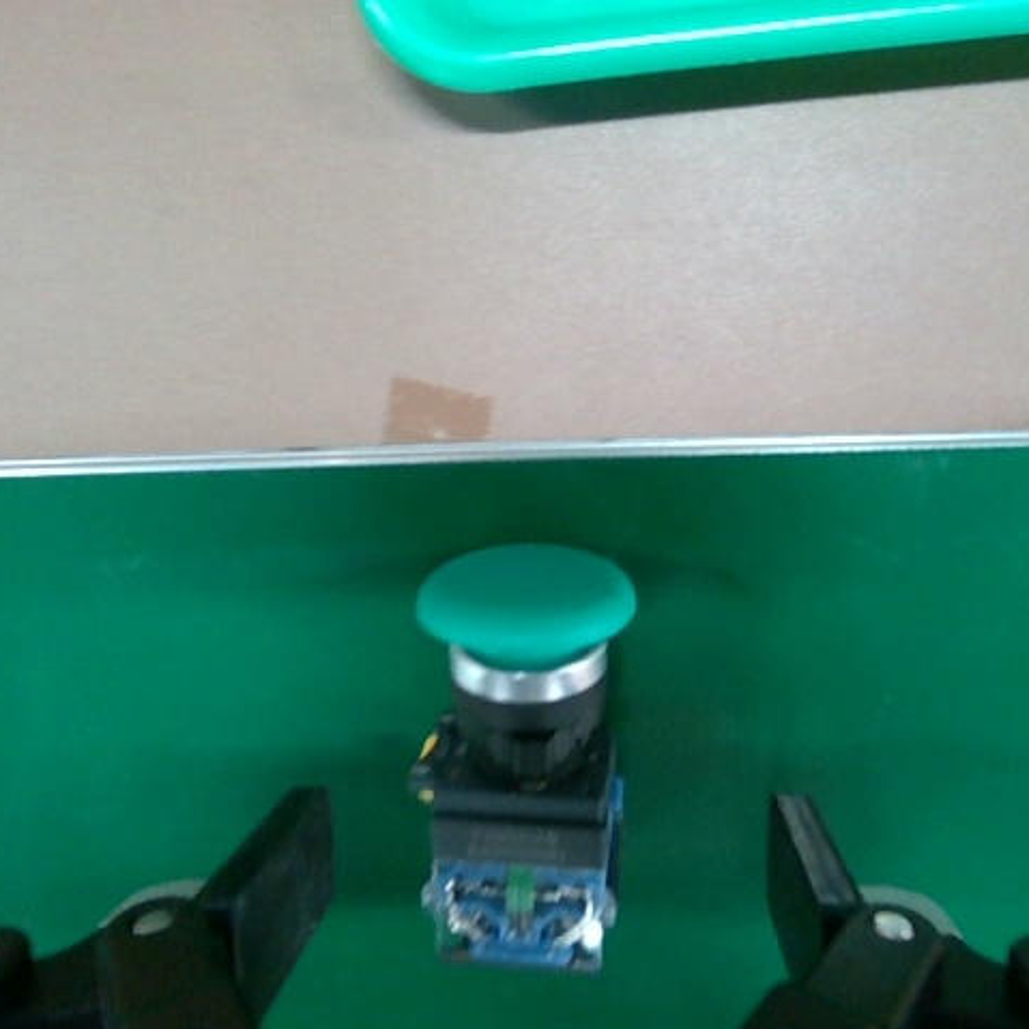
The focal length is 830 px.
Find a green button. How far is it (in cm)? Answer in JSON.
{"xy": [523, 606], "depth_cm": 14.5}
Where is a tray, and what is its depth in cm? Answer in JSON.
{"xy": [465, 44], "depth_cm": 19.4}
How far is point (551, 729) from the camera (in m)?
0.144
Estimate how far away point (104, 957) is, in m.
0.102
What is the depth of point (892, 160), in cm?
21.4
